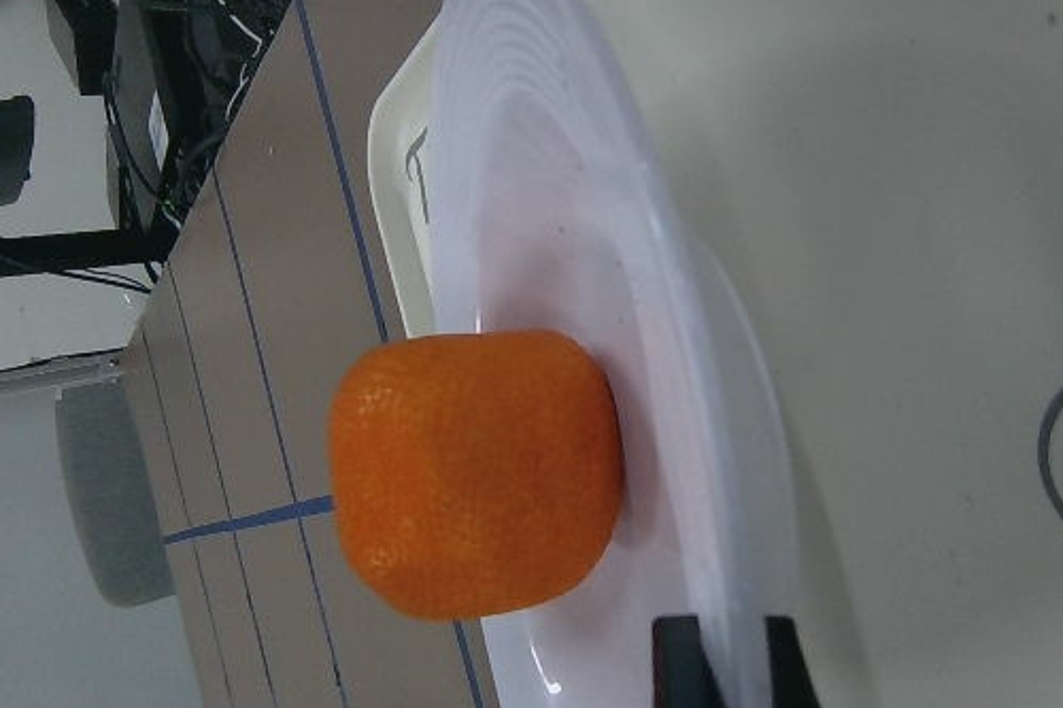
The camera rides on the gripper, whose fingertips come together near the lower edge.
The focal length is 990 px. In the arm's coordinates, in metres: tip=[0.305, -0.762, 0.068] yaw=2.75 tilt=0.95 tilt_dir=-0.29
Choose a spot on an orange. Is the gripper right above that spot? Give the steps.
Orange: at (473, 441)
Where the gripper would land: (970, 572)
Offset right in the picture: about -0.089 m
Offset up in the picture: about 0.019 m
Picture right, in the arm's axes = (cos(yaw), sin(yaw)) = (cos(2.75), sin(2.75)) = (-0.924, 0.382)
Picture up, in the arm's axes = (-sin(yaw), cos(yaw)) = (-0.382, -0.924)
Move = offset right * picture right + offset up * picture up = -0.089 * (-0.924, 0.382) + 0.019 * (-0.382, -0.924) = (0.075, -0.052) m
Target = tip + move = (0.305, -0.762) + (0.075, -0.052) = (0.380, -0.814) m
Distance to move = sqrt(0.075^2 + (-0.052)^2) = 0.091 m
Lined up (within 0.02 m)? 0.091 >= 0.02, so no
